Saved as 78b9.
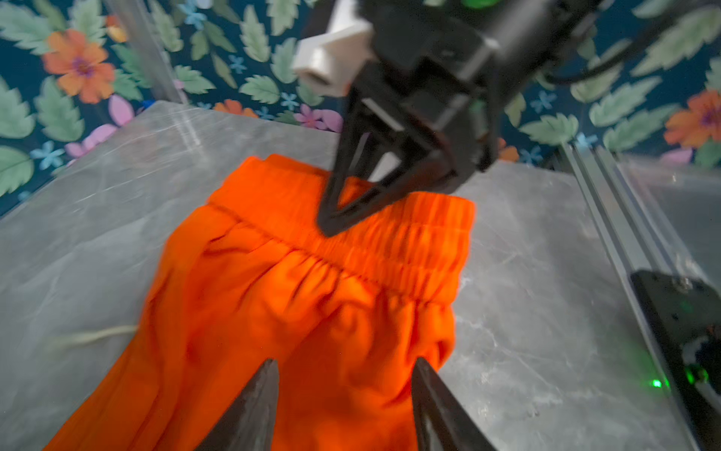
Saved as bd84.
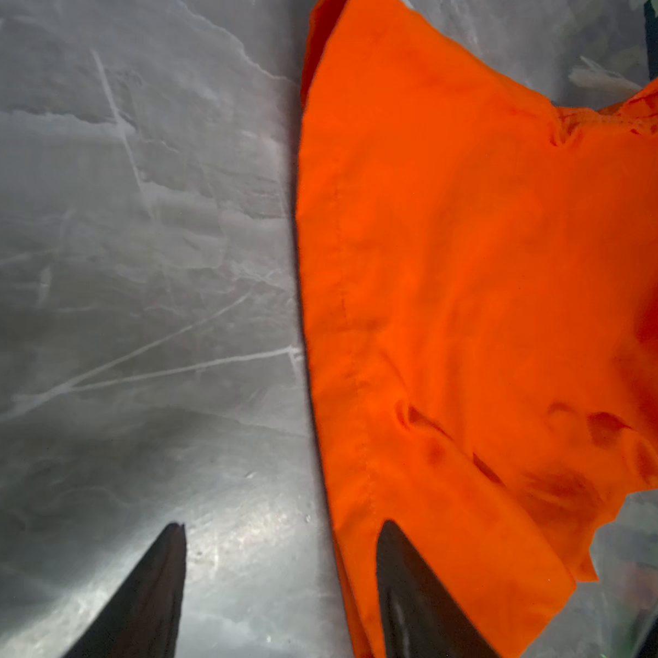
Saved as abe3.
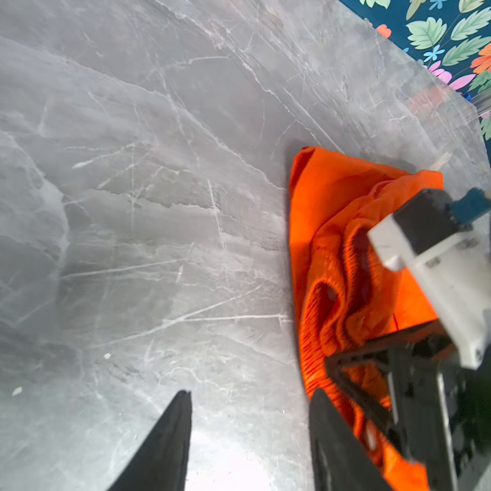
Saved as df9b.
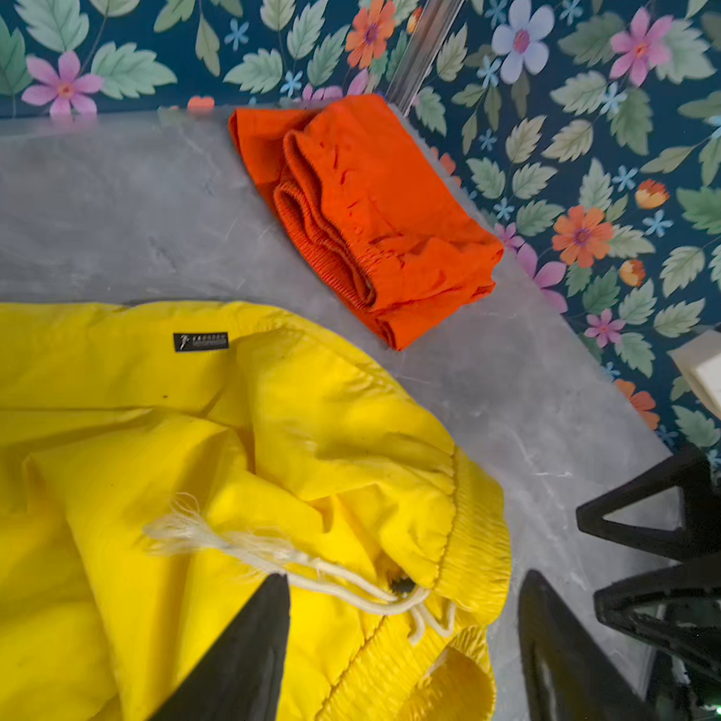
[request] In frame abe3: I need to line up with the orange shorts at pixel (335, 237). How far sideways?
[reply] 73 mm to the right, approximately.
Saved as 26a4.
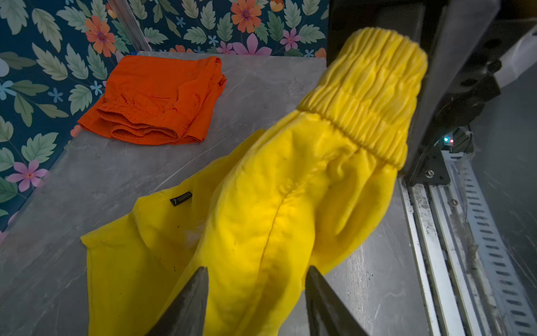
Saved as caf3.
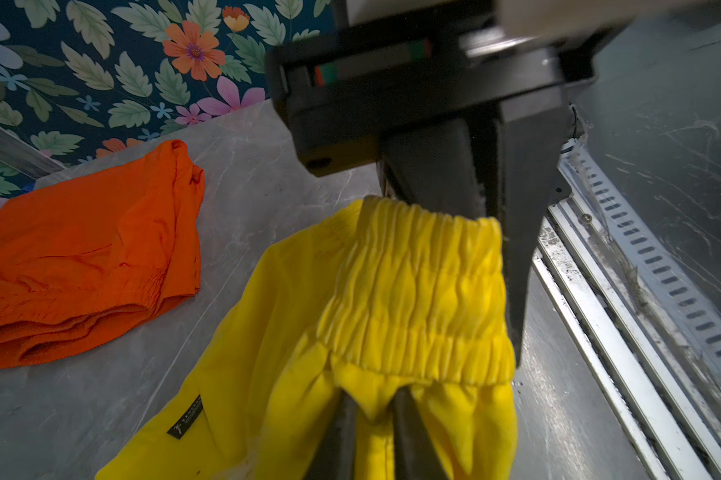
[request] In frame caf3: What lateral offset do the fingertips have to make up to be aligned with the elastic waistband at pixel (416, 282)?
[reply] I'd say 11 mm to the right.
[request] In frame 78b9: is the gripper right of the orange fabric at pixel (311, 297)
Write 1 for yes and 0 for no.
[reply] 1
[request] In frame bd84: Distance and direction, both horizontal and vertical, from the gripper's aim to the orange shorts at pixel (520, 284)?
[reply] I'd say 152 mm to the right and 9 mm up.
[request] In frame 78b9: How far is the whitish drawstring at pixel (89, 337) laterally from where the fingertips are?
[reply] Something like 228 mm to the left.
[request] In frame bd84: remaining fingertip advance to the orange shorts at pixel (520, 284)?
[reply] Looks like 156 mm.
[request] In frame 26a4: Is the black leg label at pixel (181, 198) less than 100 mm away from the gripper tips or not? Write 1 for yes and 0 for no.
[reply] 0
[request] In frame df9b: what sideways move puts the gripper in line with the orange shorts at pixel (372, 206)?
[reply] 35 mm to the left, roughly.
